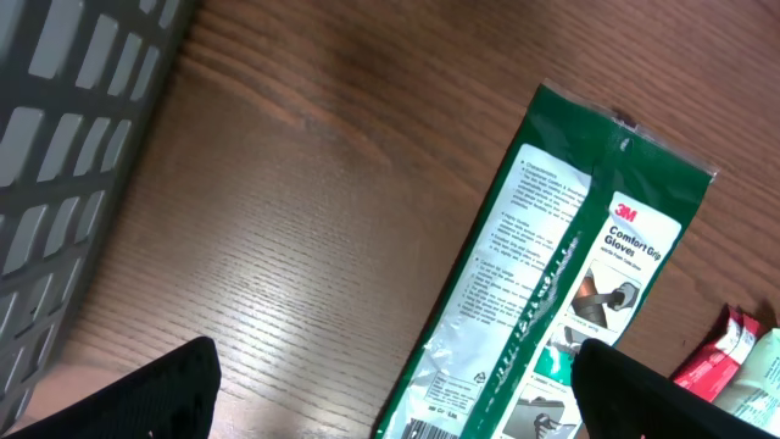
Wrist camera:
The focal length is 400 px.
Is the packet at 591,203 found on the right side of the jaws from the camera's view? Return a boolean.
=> True
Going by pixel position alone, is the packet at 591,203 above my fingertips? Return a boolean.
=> True
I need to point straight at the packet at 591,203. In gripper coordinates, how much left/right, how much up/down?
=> Right 12.8 centimeters / down 3.0 centimeters
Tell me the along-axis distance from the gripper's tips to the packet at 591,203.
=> 16.3 centimeters
